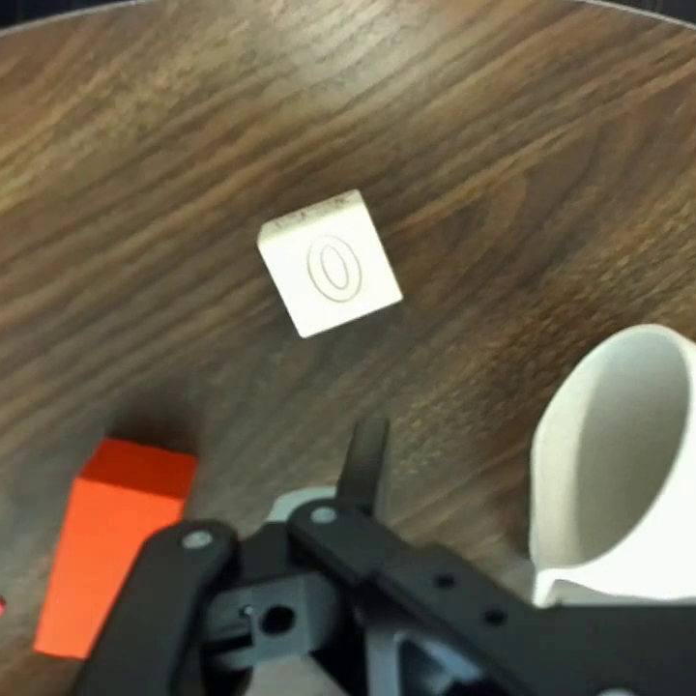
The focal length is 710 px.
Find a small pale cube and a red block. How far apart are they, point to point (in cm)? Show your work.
Small pale cube: at (319, 245), depth ≈ 20.1 cm
Red block: at (134, 479), depth ≈ 20.9 cm
Offset across the image ≈ 8.8 cm
Depth offset = 20.9 − 20.1 = 0.8 cm
Total distance = √(offset across the image² + depth offset²) = √(8.8² + 0.8²) = 8.8 cm
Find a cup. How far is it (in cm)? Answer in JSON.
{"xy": [659, 528], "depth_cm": 18.1}
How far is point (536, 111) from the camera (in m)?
0.222
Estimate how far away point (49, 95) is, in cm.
19.4
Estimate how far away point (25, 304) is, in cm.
21.0
